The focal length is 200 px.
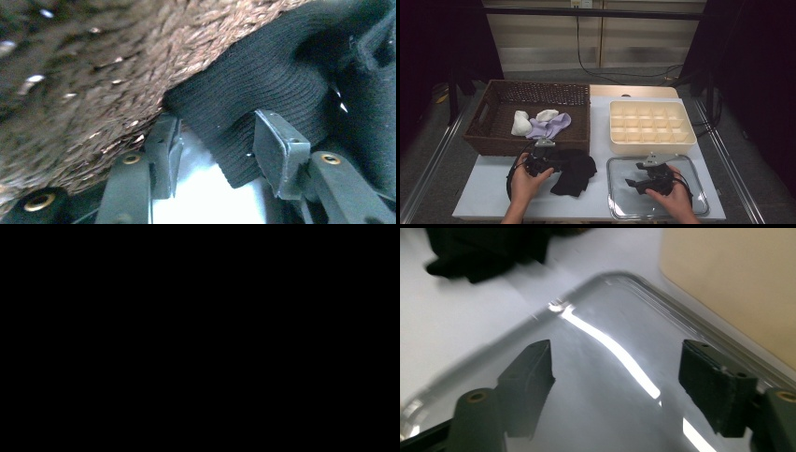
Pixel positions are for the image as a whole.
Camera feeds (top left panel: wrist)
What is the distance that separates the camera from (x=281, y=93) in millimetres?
96

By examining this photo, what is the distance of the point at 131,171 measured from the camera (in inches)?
2.41

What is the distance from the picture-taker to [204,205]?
0.115 meters

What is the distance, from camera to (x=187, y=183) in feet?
0.389

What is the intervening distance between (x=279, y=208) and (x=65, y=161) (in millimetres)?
103

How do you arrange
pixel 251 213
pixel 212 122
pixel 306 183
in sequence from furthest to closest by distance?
pixel 251 213 > pixel 212 122 > pixel 306 183

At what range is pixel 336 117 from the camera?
0.109 meters

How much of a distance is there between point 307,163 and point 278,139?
0.012 metres

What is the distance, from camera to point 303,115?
101mm

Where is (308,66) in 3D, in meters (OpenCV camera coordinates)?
(0.056, -0.023, 0.102)

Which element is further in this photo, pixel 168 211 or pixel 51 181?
pixel 168 211

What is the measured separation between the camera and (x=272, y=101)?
0.096 metres

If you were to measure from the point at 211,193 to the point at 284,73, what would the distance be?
0.077m

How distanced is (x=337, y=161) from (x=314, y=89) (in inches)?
1.94

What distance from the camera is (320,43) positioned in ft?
0.330

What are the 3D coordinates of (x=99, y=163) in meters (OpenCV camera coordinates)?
(-0.044, 0.023, 0.089)

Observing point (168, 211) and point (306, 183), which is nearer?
point (306, 183)
